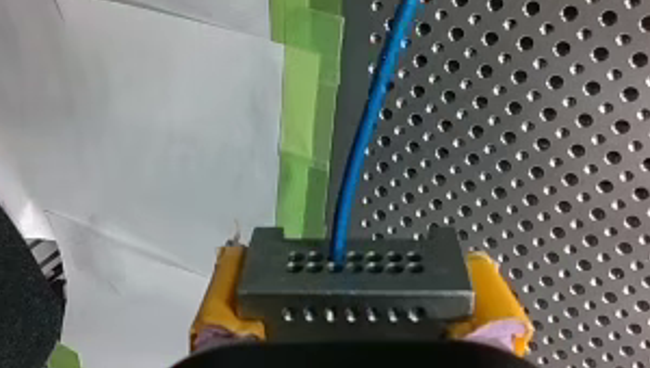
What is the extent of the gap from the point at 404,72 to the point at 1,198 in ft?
1.53

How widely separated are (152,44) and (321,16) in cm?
14.2

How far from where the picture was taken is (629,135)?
14.56 inches

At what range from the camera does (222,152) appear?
1.668 feet

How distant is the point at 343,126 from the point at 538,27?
0.14 m

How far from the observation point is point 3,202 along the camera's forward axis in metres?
0.67

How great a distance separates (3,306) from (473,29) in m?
0.54

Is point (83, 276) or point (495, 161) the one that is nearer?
point (495, 161)

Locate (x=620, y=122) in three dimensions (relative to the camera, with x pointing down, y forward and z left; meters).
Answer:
(-0.036, 0.373, -0.171)

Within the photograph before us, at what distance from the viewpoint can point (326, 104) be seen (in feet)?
1.45

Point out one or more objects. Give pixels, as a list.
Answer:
- blue cable (371, 104)
- grey connector (354, 276)

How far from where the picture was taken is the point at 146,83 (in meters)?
0.51

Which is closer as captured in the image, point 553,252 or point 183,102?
point 553,252

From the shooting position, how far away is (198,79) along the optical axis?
0.48m

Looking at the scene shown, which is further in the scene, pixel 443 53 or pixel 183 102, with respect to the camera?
pixel 183 102

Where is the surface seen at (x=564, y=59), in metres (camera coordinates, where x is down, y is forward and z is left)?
(-0.070, 0.364, -0.135)

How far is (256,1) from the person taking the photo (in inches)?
16.75

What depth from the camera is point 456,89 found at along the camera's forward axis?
399mm
